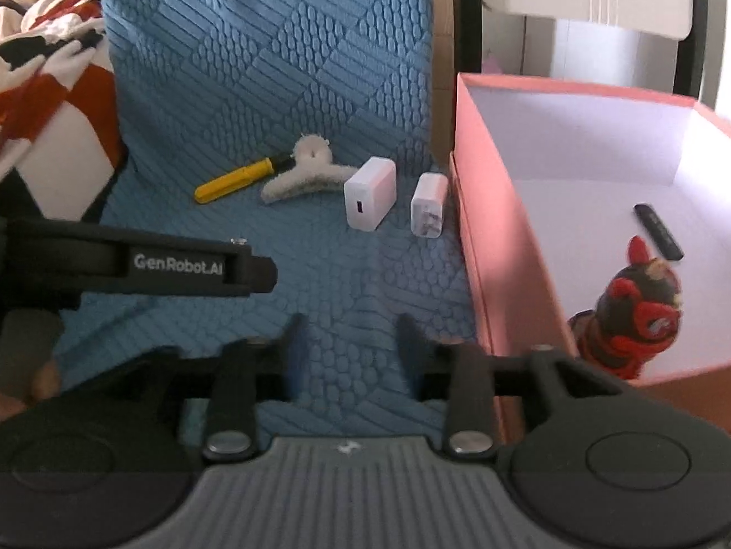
Q: Give an estimate of the overall length of the smaller white plug adapter. (in inches)
A: 2.4 inches.
Q: camera to the larger white charger distance pls
(in inches)
A: 14.4 inches.
Q: Please identify which of the red-and-black figurine and the yellow screwdriver is nearest the camera.
A: The red-and-black figurine.
Q: Which one is more in the foreground, the smaller white plug adapter or the pink open box?
A: The pink open box.
Q: Planning a pinch grasp on the smaller white plug adapter: how wide is it (inches)?
A: 1.2 inches.
Q: Quick one: depth of the black stick (inches)?
A: 12.8 inches.
